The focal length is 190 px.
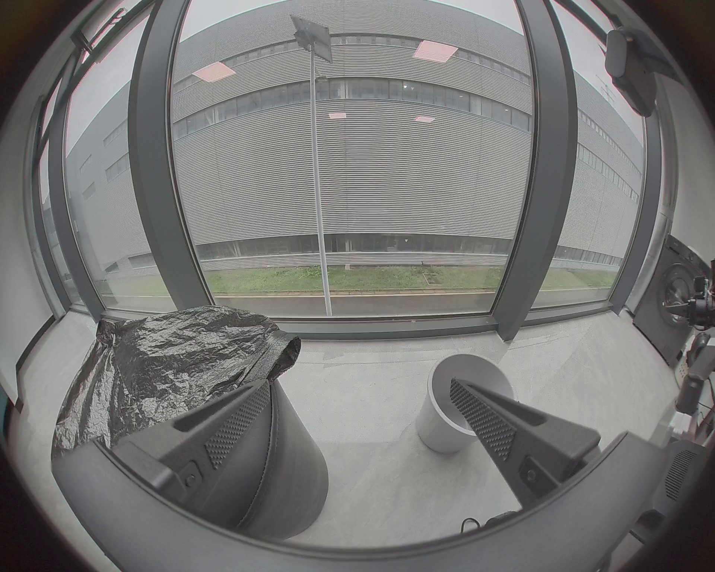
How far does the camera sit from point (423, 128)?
1.628 feet

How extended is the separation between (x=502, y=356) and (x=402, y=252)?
64.3 centimetres

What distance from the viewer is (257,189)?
0.593m

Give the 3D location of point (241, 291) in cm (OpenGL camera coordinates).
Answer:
(-53.1, -1.7, -80.4)

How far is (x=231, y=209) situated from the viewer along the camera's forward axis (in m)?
0.620

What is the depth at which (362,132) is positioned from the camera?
509 millimetres

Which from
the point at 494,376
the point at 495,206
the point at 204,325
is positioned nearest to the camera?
the point at 204,325

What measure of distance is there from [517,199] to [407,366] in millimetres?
813

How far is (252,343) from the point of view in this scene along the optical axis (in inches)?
7.42

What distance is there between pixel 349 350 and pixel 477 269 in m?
0.654

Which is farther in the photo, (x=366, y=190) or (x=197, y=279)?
(x=197, y=279)

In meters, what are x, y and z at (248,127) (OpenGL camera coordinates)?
(-0.368, 0.539, -0.477)

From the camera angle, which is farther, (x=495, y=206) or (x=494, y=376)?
(x=495, y=206)

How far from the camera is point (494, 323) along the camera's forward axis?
2.700 ft

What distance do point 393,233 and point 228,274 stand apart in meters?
0.722

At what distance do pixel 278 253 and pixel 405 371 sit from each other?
0.669 meters

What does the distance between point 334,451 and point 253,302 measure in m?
0.695

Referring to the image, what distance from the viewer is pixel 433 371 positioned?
1.390 ft

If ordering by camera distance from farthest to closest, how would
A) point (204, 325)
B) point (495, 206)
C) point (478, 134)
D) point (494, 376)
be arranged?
point (495, 206)
point (478, 134)
point (494, 376)
point (204, 325)

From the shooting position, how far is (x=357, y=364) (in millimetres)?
722

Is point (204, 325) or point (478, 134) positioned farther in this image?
point (478, 134)

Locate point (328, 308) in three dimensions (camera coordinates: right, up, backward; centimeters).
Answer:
(-12.9, -9.5, -85.1)

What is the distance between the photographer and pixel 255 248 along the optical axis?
70.4cm
